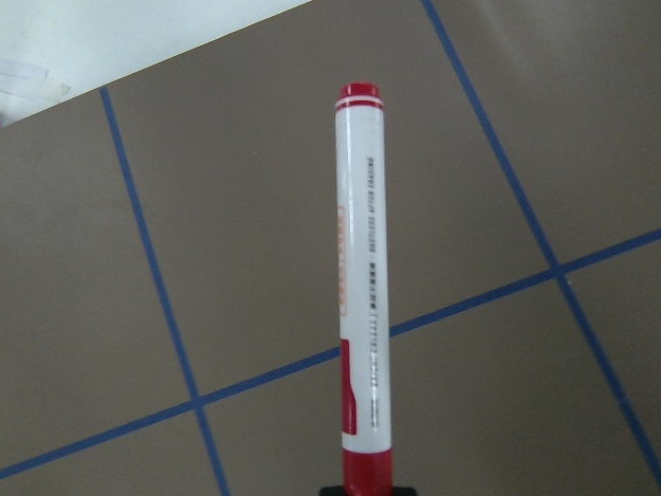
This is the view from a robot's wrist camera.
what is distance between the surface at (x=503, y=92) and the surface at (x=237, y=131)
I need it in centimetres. 28.5 centimetres
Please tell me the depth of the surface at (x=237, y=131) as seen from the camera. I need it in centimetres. 53.5 centimetres
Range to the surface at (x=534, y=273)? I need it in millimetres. 478 millimetres
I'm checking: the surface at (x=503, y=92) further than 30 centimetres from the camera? yes
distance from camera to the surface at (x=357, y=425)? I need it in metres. 0.143 metres
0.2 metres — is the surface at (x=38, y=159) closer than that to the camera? no
